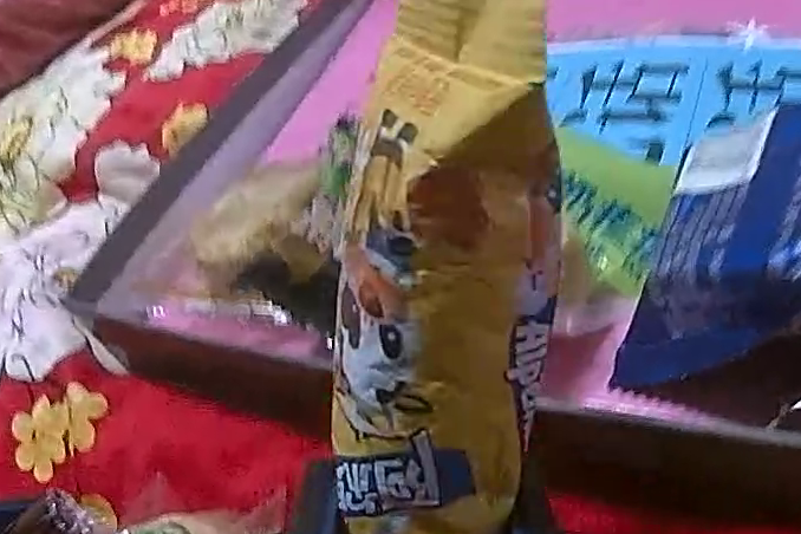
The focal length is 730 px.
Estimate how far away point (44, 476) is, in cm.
20.7
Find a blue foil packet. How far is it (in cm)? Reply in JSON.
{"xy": [772, 241], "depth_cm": 12.3}
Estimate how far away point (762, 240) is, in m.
0.125
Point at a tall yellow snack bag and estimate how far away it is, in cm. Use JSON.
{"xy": [449, 220], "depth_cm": 7.5}
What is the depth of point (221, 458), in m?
0.183
